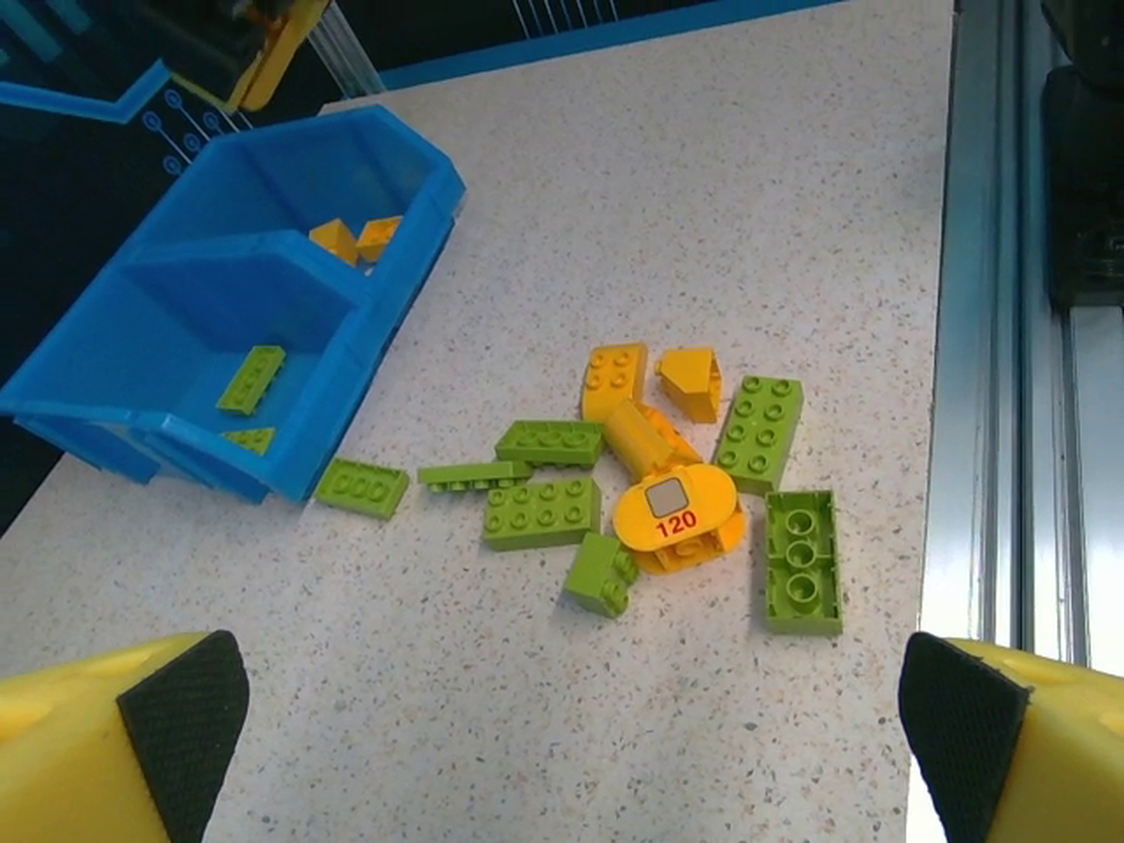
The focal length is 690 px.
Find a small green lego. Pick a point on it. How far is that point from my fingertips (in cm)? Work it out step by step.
Where the fingertips would meet: at (571, 671), depth ≈ 9.3 cm
Small green lego: at (759, 429), depth ≈ 36.1 cm
Forward = object depth − fingertip depth = 36.1 − 9.3 = 26.8 cm
Right of the fingertips ≈ 10.3 cm
Down from the fingertips ≈ -3.0 cm
Distance = √(forward² + right² + down²) = √(26.8² + 10.3² + (-3.0)²) = 28.9 cm
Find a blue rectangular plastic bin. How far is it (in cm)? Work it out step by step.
Position in the image: (220, 276)
Edges: (135, 478), (337, 115)
Apparent size = √((337 − 135)² + (478 − 115)²) = 415 px
True size ≈ 33.7 cm
Depth = focal length × true size ÷ apparent size = 690 × 33.7 ÷ 415 = 56.0 cm
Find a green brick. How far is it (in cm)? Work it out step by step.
Position in the image: (536, 513)
Edges: (485, 520), (599, 509)
Apparent size = √((599 − 485)² + (520 − 509)²) = 115 px
True size ≈ 6.6 cm
Depth = focal length × true size ÷ apparent size = 690 × 6.6 ÷ 115 = 39.6 cm
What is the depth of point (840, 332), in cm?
39.9
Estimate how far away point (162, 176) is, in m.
0.698
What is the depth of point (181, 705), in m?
0.080
